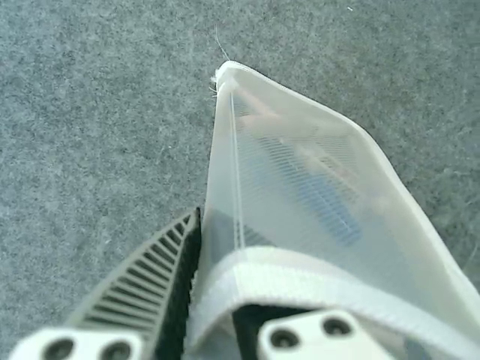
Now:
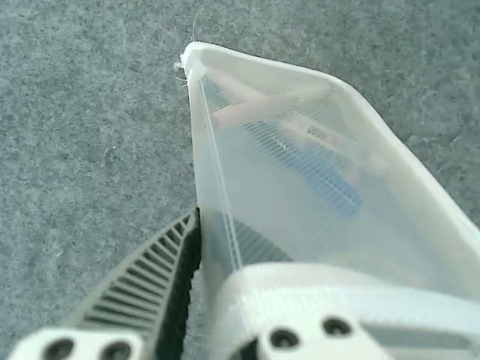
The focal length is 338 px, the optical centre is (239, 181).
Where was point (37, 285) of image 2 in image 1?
[82, 268]
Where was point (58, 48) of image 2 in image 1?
[130, 49]
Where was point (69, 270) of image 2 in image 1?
[113, 257]
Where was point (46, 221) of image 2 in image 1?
[99, 209]
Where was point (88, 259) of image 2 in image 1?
[132, 249]
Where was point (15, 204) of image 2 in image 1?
[72, 189]
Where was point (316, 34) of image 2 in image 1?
[367, 63]
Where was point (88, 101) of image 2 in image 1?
[152, 102]
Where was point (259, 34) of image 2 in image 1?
[315, 58]
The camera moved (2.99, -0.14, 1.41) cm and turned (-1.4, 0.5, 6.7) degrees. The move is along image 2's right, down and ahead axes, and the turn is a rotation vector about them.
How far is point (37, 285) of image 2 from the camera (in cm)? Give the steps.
Match in image 1: (82, 268)
Lens distortion: small
Corrected for the turn = (82, 268) rotated by (1.4, -0.5, -6.7) degrees = (90, 277)
Disparity in x = 90 - 37 = 53 px
Pixels from centre = 90 - 239 = -149 px
Depth = (focal length · move right - pixels from centre · move ahead) / disparity = (338 · 2.99 - (-149) · 1.41) / 53 = (1010.62 - (-210.09)) / 53 = 1220.71 / 53 = 23.0 cm
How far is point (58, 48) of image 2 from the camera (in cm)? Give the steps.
Match in image 1: (130, 49)
Lens distortion: small
Corrected for the turn = (130, 49) rotated by (1.4, -0.5, -6.7) degrees = (110, 53)
Disparity in x = 110 - 58 = 52 px
Pixels from centre = 110 - 239 = -129 px
Depth = (focal length · move right - pixels from centre · move ahead) / disparity = (338 · 2.99 - (-129) · 1.41) / 52 = (1010.62 - (-181.89)) / 52 = 1192.51 / 52 = 22.9 cm
